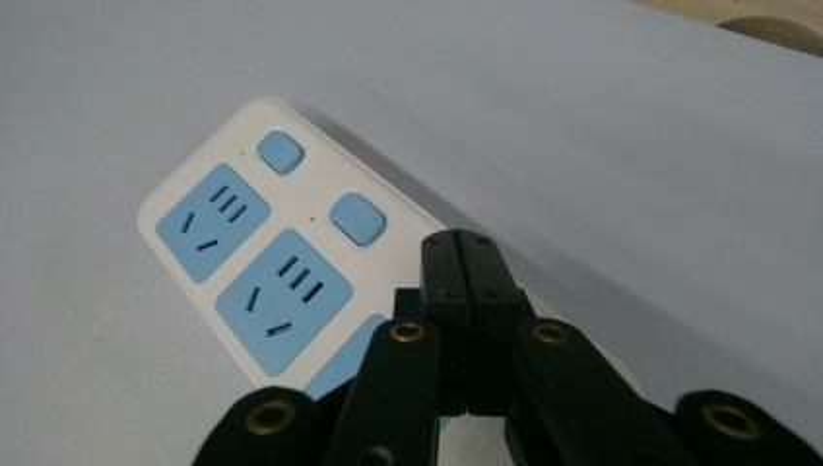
- Set the gripper width for the small blue button seen at (x=358, y=218): how wide is it? Answer in a sentence.
- The span of the small blue button seen at (x=358, y=218) from edge to edge is 12 millimetres.
- Give the 3D distance separating the small blue button seen at (x=358, y=218) and the white power strip seen at (x=284, y=233). Answer in a sentence.
- The white power strip seen at (x=284, y=233) lies at a distance from the small blue button seen at (x=358, y=218) of about 25 millimetres.
- Depth estimate for the white power strip, please. Answer in a sentence.
- From the viewpoint of this photo, the white power strip is 135 millimetres away.
